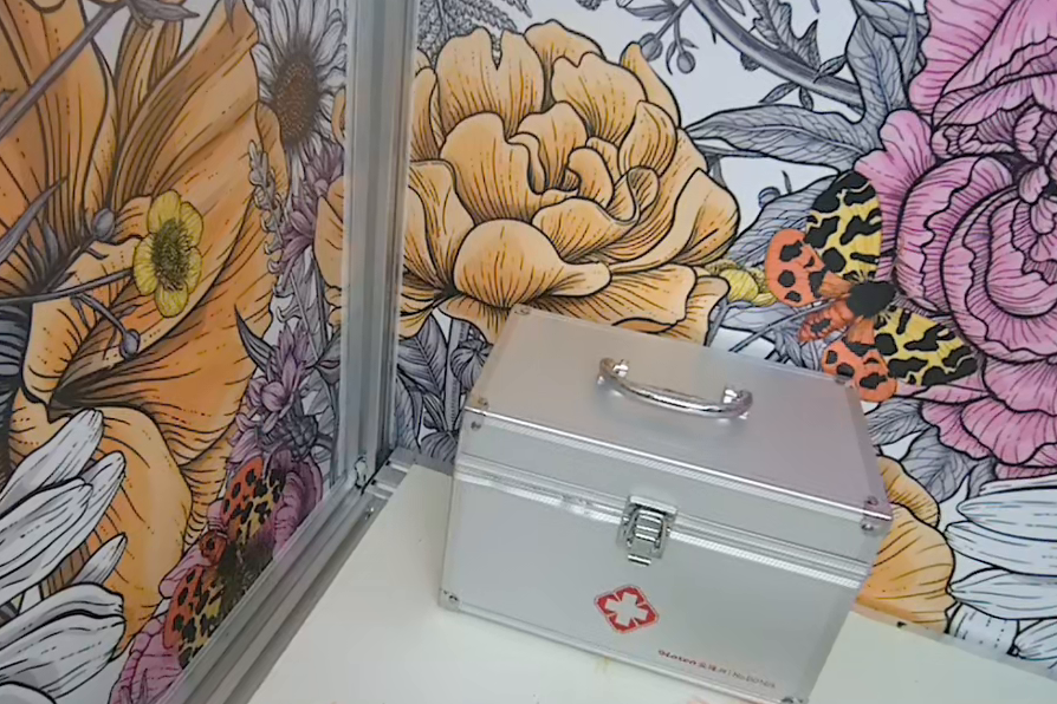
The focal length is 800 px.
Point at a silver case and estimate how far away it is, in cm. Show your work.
Pixel: (576, 462)
Opposite edges: (460, 435), (872, 565)
Span in pixels = √((872 - 460)² + (565 - 435)²) = 432 px
Real span ≈ 24.9 cm
Depth = focal length × real span / span in pixels = 800 × 24.9 / 432 = 46.1 cm
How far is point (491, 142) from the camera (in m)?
0.596
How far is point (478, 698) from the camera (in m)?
0.516
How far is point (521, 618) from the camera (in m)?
0.555
